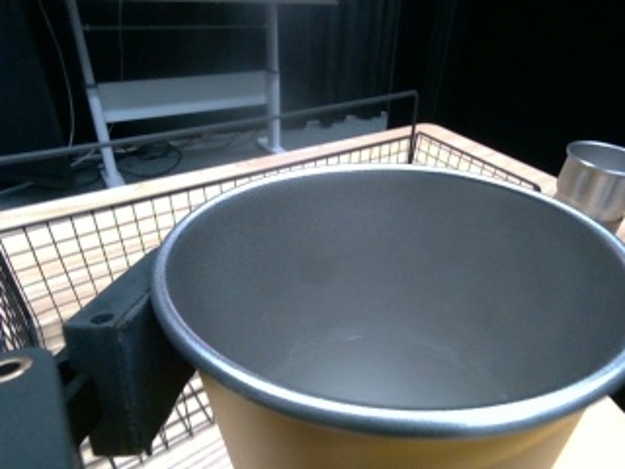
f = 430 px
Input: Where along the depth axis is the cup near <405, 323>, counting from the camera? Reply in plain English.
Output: Along the camera's viewing axis, the cup near <405, 323> is 125 mm out.
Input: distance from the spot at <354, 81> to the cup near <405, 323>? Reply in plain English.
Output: Straight-line distance, the spot at <354, 81> to the cup near <405, 323>: 2571 mm.
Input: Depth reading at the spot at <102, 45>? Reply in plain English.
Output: The spot at <102, 45> appears at a camera distance of 1718 mm.
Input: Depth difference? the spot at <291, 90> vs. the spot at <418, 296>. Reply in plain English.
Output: Subtracting the depth of the spot at <418, 296> from that of the spot at <291, 90> gives 2218 mm.
